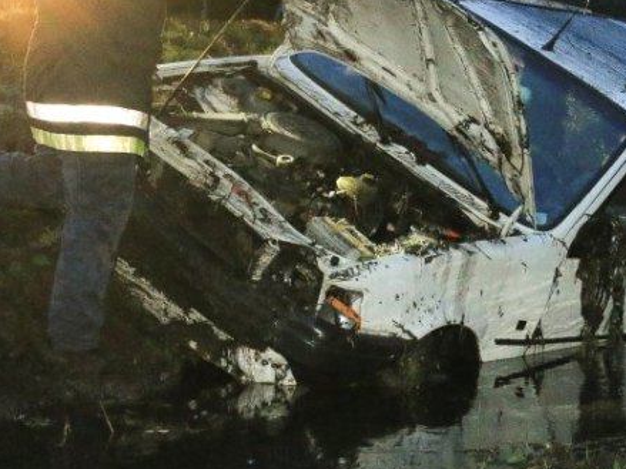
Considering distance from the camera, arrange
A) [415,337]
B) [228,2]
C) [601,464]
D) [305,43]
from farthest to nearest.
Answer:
[228,2]
[305,43]
[415,337]
[601,464]

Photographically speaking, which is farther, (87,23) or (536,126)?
(536,126)

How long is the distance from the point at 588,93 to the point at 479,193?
84 centimetres

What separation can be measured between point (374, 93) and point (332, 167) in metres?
0.67

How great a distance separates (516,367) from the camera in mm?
7023

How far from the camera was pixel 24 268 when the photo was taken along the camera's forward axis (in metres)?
6.96

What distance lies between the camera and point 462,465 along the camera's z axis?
5661 millimetres

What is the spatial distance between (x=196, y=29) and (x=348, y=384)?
5.59 meters

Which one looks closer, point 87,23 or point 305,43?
point 87,23

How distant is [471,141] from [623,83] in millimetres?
1068

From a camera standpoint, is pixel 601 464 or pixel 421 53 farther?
pixel 421 53

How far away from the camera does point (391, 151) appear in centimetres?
713

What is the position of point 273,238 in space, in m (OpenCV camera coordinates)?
(-0.14, 0.01, 6.01)

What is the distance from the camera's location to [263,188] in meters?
6.68

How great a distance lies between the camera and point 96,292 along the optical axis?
19.8 ft

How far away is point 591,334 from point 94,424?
213cm

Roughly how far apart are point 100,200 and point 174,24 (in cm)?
562

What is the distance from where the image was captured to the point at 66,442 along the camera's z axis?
19.2 ft

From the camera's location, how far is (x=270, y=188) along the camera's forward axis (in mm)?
6713

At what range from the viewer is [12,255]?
701 cm

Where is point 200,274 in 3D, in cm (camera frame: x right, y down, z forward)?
(-39, 14, 609)

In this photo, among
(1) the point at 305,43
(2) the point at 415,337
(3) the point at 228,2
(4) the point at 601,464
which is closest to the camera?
(4) the point at 601,464

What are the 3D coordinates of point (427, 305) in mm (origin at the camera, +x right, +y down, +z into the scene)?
(410, 256, 6155)
